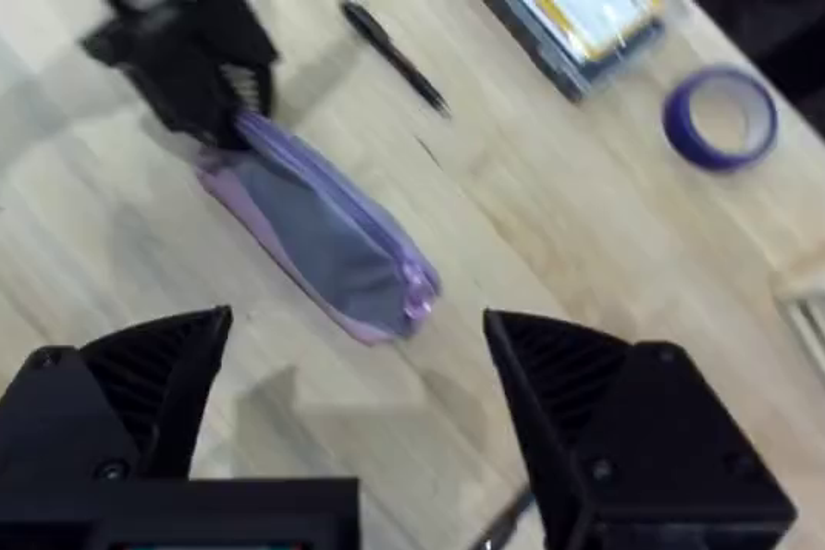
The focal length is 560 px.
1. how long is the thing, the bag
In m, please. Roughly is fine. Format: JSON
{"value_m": 0.18}
